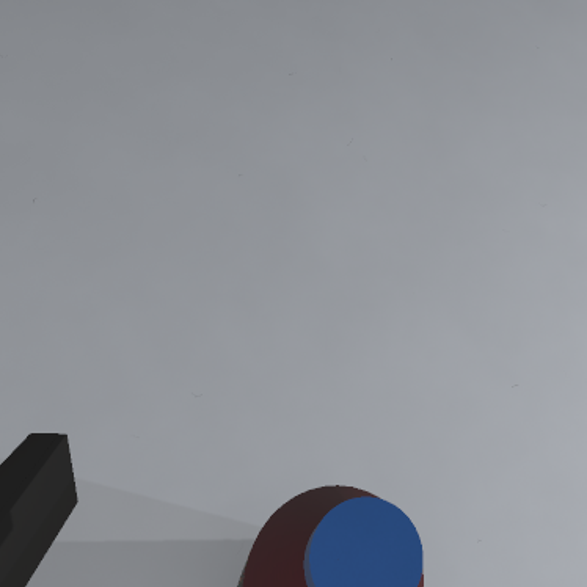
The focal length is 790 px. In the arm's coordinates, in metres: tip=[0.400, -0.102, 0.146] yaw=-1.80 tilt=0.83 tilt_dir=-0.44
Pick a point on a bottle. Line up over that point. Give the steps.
Bottle: at (341, 575)
Spot straight below the gripper: (276, 556)
Error right in the image ≈ 0.014 m
Error up in the image ≈ -0.009 m
Image right, in the arm's axes = (cos(yaw), sin(yaw)) = (cos(-1.80), sin(-1.80)) = (-0.227, -0.974)
Image up, in the arm's axes = (-sin(yaw), cos(yaw)) = (0.974, -0.227)
Move = error right · image right + error up · image up = 0.014 · (-0.227, -0.974) + (-0.009) · (0.974, -0.227) = (-0.012, -0.012) m
Target = tip + move = (0.400, -0.102) + (-0.012, -0.012) = (0.388, -0.114) m
Distance to move = √((-0.012)² + (-0.012)²) = 0.017 m
Lined up before moving (within 0.02 m)? 0.017 < 0.02, so yes
